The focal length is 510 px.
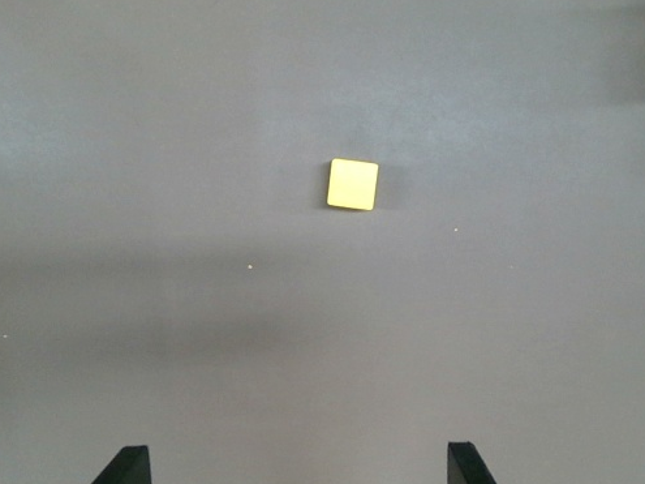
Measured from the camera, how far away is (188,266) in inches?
23.76

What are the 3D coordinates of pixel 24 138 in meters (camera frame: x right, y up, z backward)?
(-0.342, 0.118, -0.588)

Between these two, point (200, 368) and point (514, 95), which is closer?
point (514, 95)

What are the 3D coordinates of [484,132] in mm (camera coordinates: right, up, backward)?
(184, 124, -577)

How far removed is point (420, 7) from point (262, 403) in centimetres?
49.8

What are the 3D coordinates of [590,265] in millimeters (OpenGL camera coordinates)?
(321, -28, -594)

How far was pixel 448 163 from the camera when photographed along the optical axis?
1.912 feet

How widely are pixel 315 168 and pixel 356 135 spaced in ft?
0.196

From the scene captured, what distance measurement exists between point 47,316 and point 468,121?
552 millimetres

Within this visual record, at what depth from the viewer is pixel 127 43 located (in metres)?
0.573

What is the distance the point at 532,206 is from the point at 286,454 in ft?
1.413

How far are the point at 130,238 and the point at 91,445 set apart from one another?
0.276 meters

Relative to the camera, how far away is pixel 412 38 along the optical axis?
0.566 meters

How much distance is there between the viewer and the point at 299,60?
572 mm

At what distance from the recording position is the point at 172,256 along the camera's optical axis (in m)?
0.602

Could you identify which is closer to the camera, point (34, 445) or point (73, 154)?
point (73, 154)

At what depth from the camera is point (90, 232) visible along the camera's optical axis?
60.0 cm

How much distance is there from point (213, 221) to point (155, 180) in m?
0.080

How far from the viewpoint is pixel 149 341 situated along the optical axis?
0.616 metres

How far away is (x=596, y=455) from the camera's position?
62.4cm

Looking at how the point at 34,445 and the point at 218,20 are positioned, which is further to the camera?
the point at 34,445
